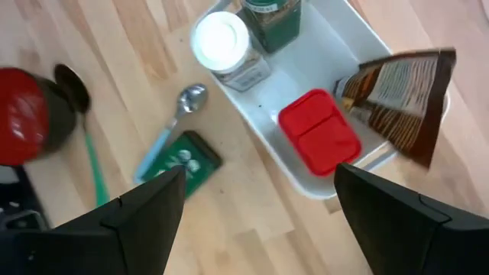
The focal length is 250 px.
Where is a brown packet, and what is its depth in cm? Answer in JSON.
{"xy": [404, 96], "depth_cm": 19.3}
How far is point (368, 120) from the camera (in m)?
0.22
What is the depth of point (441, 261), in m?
0.06
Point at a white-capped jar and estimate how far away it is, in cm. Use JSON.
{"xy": [221, 42], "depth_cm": 18.6}
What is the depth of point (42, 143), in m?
0.27
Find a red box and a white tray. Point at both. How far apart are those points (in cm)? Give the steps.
Red box: pixel (318, 140), depth ≈ 19.9 cm
White tray: pixel (284, 82), depth ≈ 28.4 cm
Gap in the image plane ≈ 6.6 cm
Depth gap = 28.4 - 19.9 = 8.5 cm
Total distance = √(gap in the image plane² + depth gap²) = √(6.6² + 8.5²) = 10.8 cm
